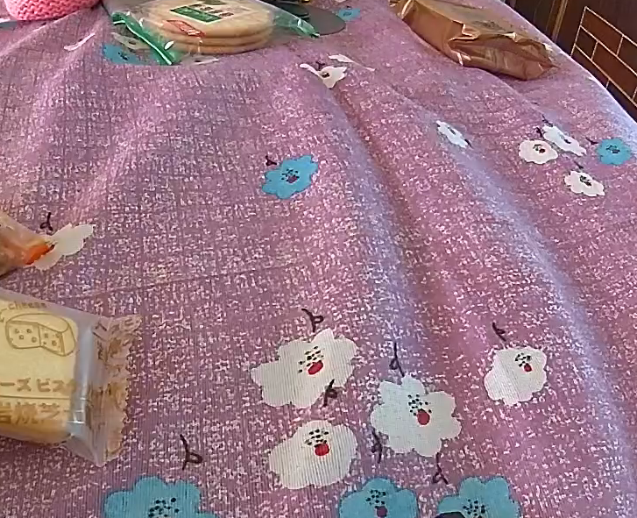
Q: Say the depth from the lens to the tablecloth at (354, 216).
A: Around 182 mm.
